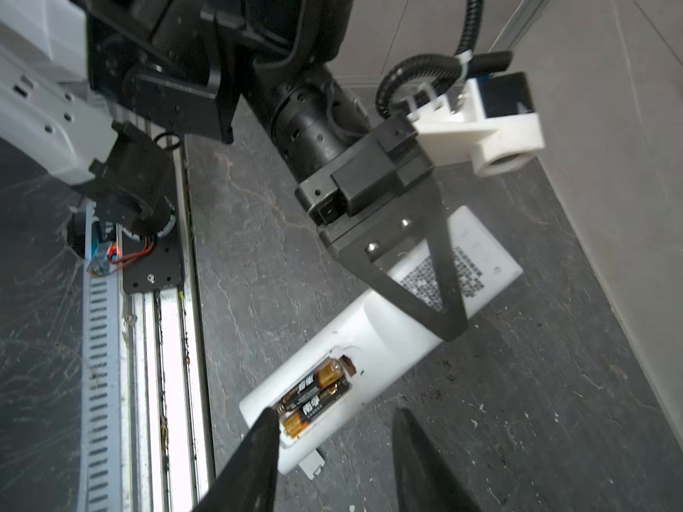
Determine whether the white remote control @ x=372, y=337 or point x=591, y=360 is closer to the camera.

white remote control @ x=372, y=337

